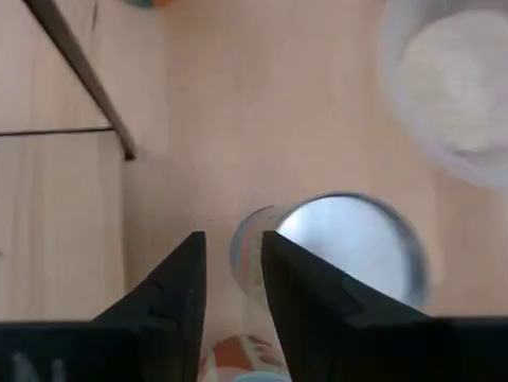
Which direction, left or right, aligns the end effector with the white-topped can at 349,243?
Right.
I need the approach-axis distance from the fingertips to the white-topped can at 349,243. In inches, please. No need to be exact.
1 inch.
